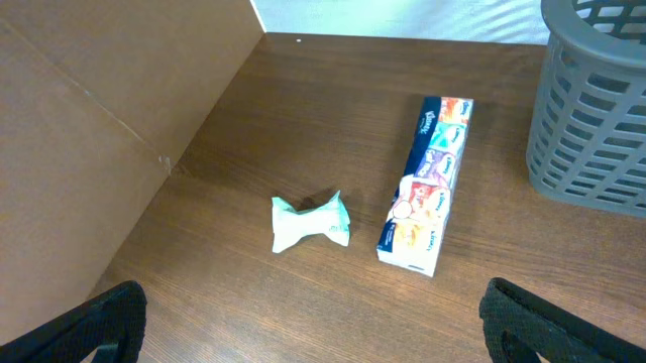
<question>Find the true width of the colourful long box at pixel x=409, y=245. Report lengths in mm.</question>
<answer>I'd put it at 67 millimetres.</answer>
